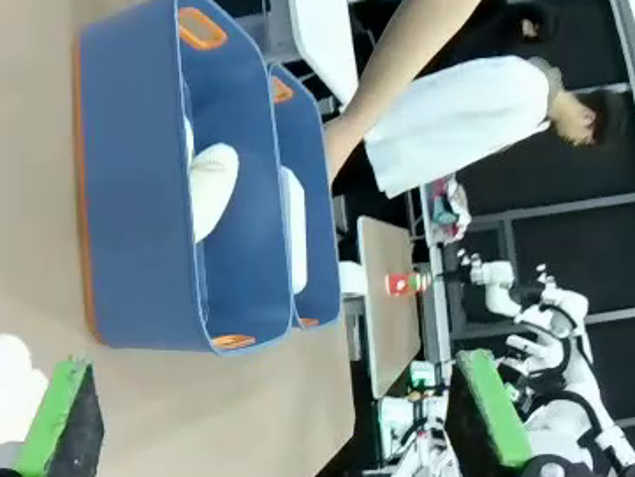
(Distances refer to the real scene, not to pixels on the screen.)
Euclidean the spot at (387, 254)–the spot at (67, 25) ... 2.04 meters
depth reading for the spot at (387, 254) ... 2.43 meters
line length the spot at (241, 243) to the spot at (298, 342) ... 0.32 meters
nearest pick (the spot at (67, 25), the spot at (370, 324)) ... The spot at (67, 25)
the spot at (241, 243) depth (from camera) ... 0.61 meters
distant one of the spot at (521, 157), the spot at (298, 342) ... The spot at (521, 157)
depth to the spot at (87, 300) ... 0.45 meters
